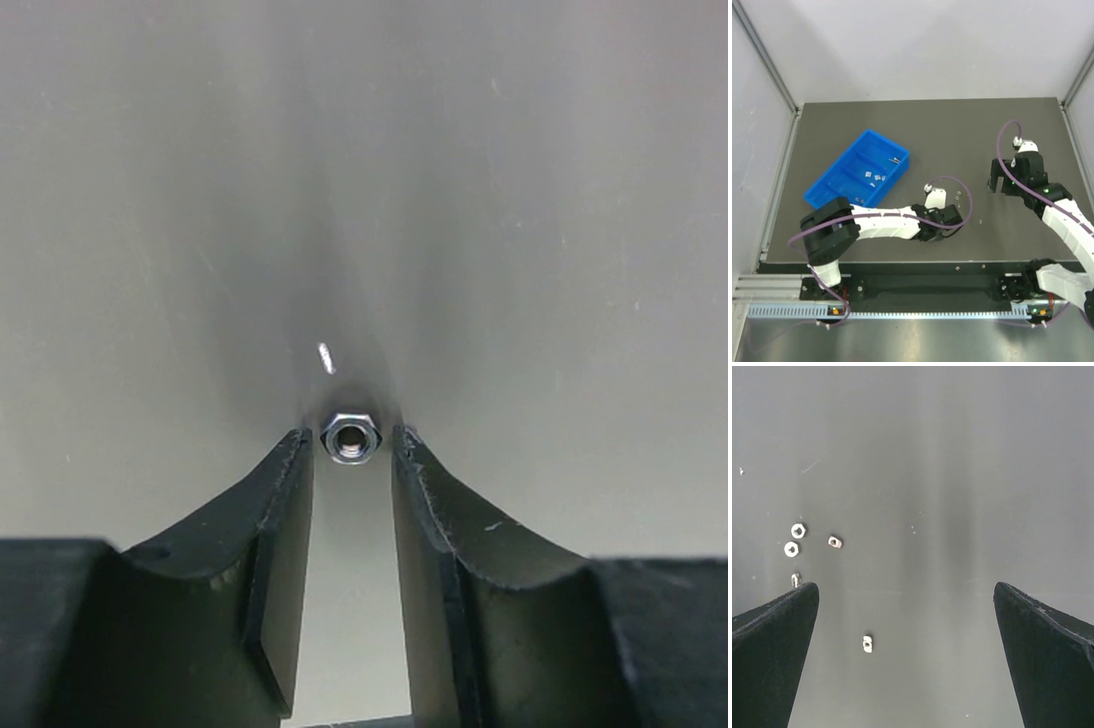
Question: Not the pixel distance, the real one: how far is the single hexagonal nut seen at [352, 437] from the spot at pixel [582, 49]?
Answer: 0.100m.

Question: What's the depth to the spot at pixel [8, 47]?
Answer: 0.120m.

Question: Please tell me the depth of the spot at pixel [35, 318] as seen from the camera.
Answer: 0.139m.

Question: distance camera the single hexagonal nut seen at [352, 437]
Answer: 0.150m.

Question: What's the range from the camera to the spot at pixel [29, 294]?
Answer: 0.137m.

Question: Which is closest to the camera between the spot at pixel [533, 129] and the spot at pixel [292, 616]?
Answer: The spot at pixel [292, 616].

